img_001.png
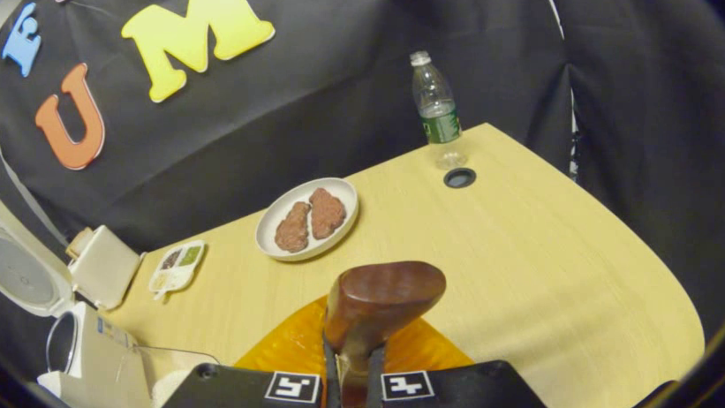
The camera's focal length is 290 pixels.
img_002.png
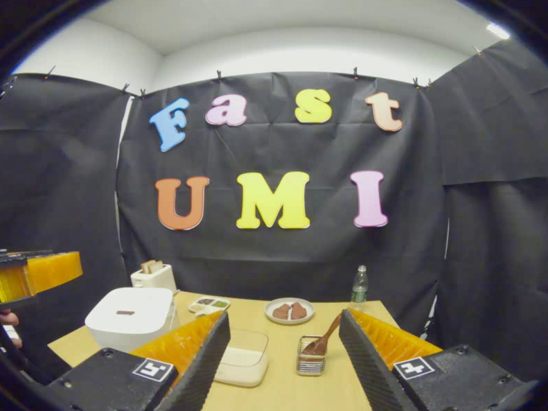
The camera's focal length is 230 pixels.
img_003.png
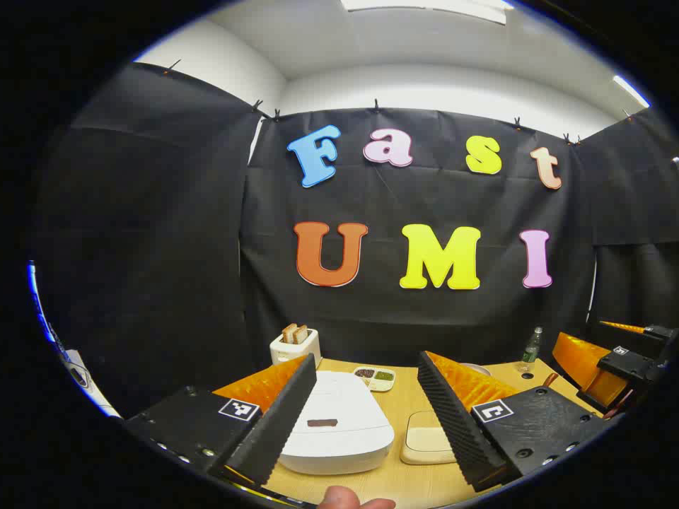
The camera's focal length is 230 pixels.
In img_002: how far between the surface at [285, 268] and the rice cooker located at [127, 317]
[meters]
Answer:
0.761
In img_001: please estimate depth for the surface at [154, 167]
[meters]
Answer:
0.597
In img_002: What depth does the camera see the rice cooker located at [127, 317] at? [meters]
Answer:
0.396
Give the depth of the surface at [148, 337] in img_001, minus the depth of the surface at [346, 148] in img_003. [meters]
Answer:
-0.548
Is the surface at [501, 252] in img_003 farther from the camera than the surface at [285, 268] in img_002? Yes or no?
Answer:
no
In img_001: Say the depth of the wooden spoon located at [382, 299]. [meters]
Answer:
0.071
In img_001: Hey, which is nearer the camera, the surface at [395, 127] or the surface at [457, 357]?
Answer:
surface at [457, 357]
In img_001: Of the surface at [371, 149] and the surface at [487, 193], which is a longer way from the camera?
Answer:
surface at [371, 149]
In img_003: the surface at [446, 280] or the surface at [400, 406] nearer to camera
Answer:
surface at [400, 406]
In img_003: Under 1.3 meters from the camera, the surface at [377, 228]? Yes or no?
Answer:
yes
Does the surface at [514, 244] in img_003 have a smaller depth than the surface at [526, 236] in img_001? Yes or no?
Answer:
no
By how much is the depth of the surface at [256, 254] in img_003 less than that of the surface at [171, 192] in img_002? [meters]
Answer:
0.152
